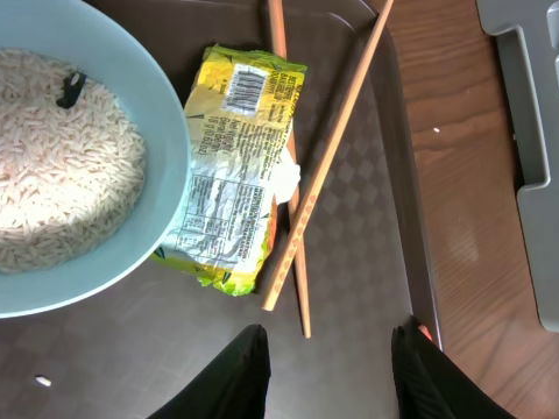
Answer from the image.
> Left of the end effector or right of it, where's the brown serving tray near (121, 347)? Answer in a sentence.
To line up with the brown serving tray, the gripper must shift left.
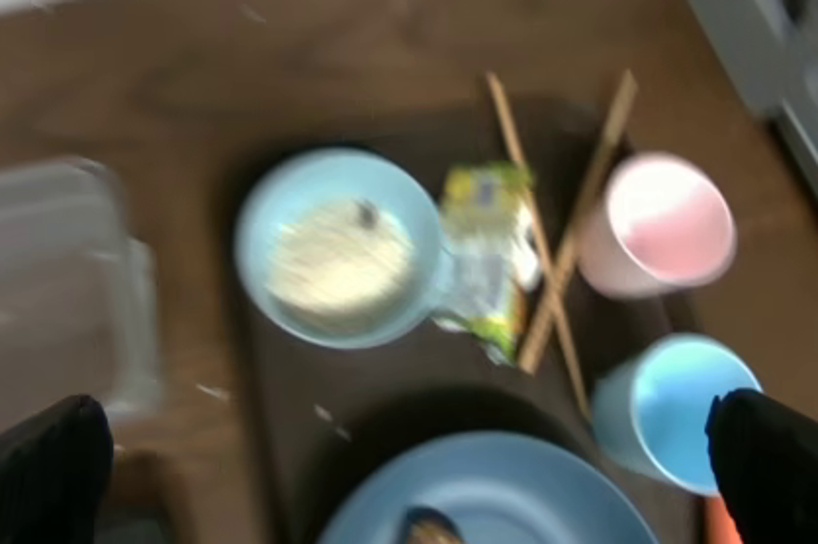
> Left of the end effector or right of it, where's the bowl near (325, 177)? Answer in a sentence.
To line up with the bowl near (325, 177), the gripper must shift left.
